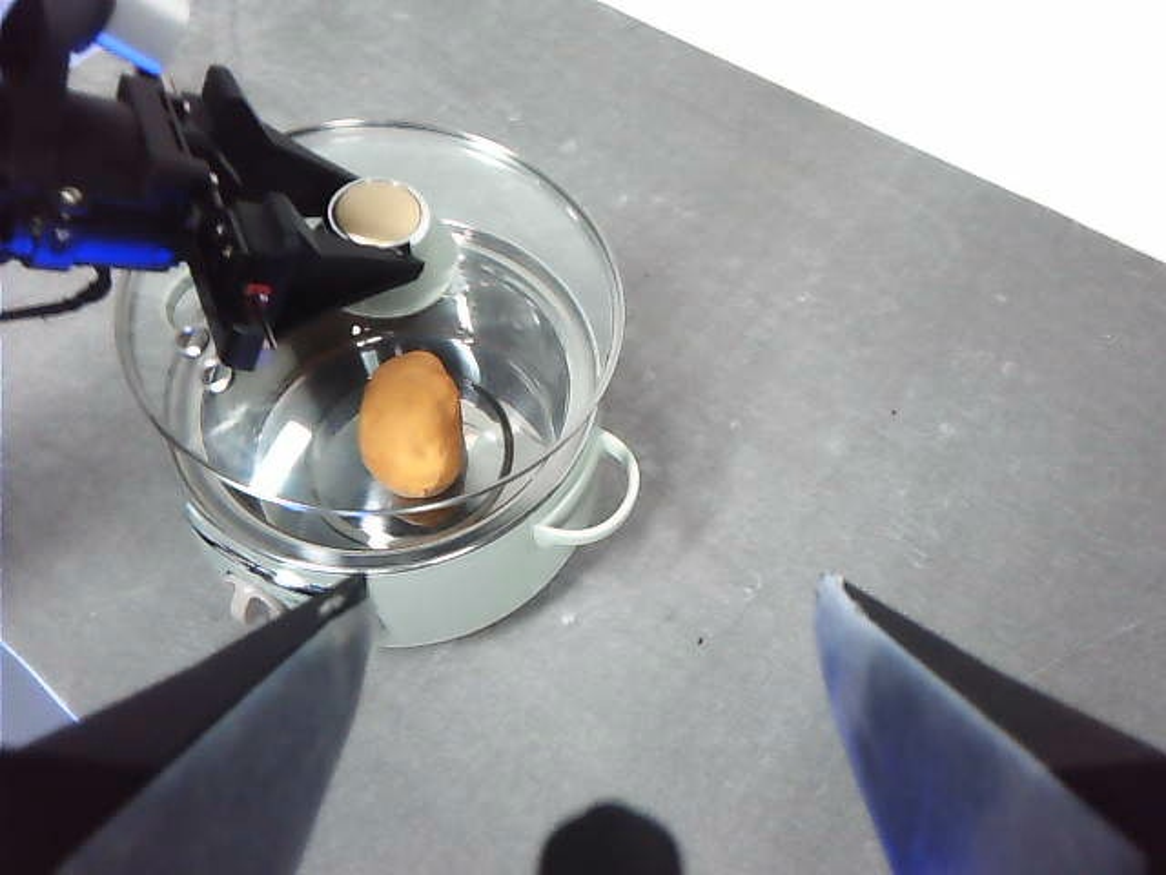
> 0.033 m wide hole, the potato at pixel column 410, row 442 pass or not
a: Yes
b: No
b: No
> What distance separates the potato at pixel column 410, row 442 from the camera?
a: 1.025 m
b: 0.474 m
b: 0.474 m
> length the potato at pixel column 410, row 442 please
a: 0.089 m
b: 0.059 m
a: 0.089 m
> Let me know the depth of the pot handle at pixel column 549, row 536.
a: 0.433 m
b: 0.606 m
a: 0.433 m
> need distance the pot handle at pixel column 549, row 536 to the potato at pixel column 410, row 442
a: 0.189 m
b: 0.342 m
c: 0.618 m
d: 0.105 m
d: 0.105 m
